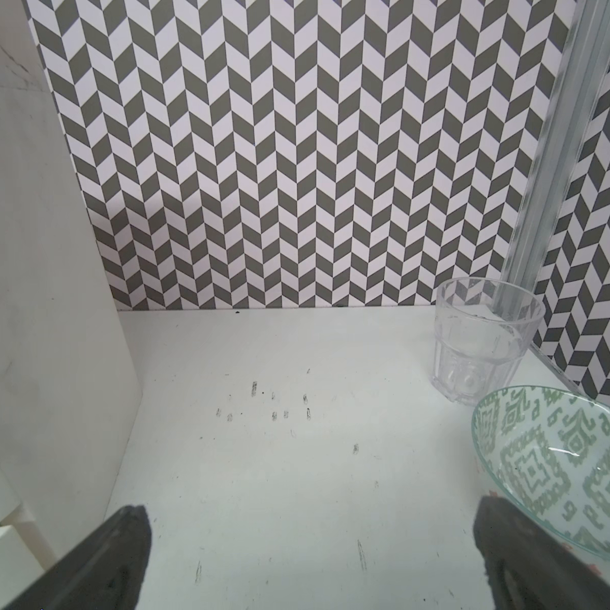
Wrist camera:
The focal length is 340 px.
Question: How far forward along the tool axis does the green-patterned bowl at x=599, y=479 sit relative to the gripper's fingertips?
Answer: About 3.7 inches.

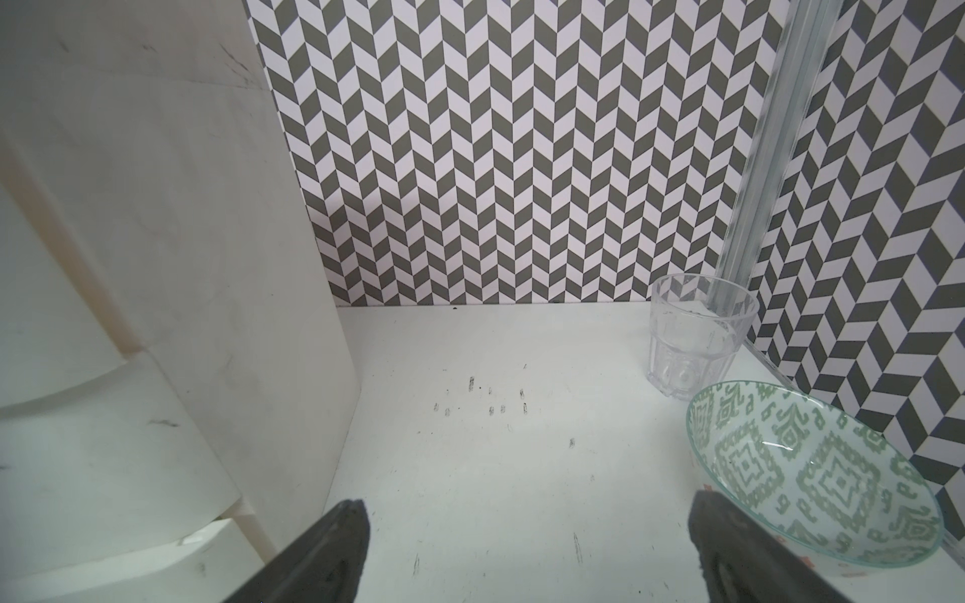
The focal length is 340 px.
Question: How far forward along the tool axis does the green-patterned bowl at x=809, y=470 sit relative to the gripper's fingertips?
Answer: About 3.8 inches.

